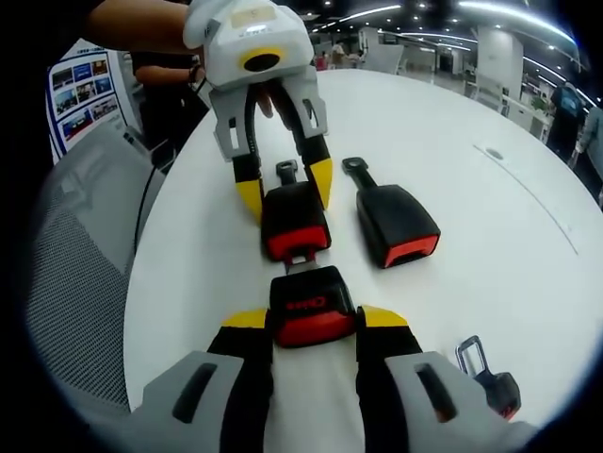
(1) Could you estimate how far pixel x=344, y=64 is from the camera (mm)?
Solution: 2843
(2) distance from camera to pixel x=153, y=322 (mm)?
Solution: 126
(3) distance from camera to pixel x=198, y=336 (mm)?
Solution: 120
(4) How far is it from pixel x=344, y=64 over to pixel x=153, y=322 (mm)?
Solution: 4220
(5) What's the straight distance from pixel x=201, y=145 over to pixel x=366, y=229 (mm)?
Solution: 422
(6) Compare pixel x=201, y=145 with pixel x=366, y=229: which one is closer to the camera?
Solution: pixel x=366, y=229
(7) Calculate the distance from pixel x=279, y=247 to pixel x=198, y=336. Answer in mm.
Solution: 99
